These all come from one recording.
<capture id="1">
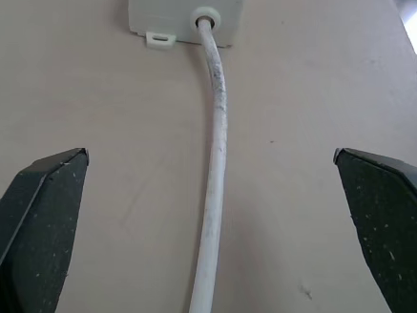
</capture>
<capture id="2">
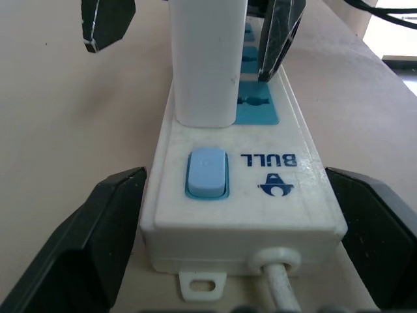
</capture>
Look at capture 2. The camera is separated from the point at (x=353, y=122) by 0.154 meters.
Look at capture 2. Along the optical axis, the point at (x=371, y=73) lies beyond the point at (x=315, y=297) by 0.113 meters.
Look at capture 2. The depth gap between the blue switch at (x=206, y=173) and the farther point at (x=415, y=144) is 0.063 meters.
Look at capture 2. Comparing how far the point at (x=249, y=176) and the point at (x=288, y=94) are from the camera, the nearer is the point at (x=249, y=176).
